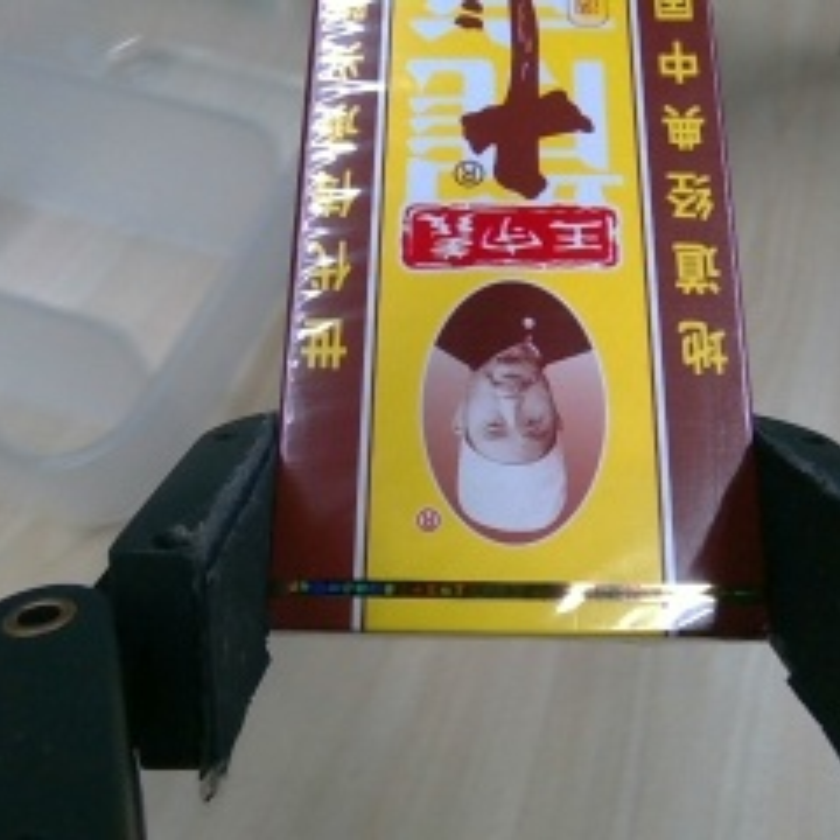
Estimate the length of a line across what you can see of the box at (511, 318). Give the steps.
True span ~ 5.7 cm
Edge pixels: (292, 318), (740, 318)
Span in the image = 740 - 292 = 448 px
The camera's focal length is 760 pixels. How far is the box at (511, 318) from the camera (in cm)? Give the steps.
Distance from the camera = focal length * true span / span in the image = 760 * 5.7 / 448 = 9.7 cm
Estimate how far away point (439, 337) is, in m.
0.096
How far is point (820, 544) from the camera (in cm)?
7.8
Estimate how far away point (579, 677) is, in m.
0.200
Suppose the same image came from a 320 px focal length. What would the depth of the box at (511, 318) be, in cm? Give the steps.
Distance from the camera = focal length * true span / span in the image = 320 * 5.7 / 448 = 4.1 cm
